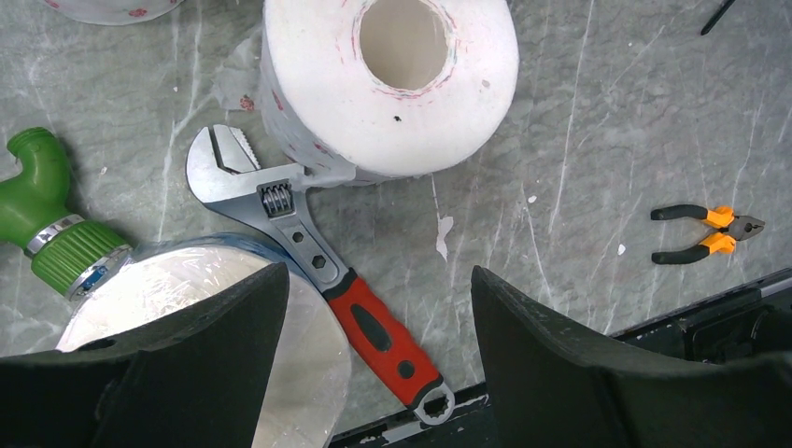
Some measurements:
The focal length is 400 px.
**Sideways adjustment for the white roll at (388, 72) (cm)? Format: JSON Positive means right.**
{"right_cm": 0.3}

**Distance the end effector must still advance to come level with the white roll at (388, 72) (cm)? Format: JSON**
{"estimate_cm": 7.5}

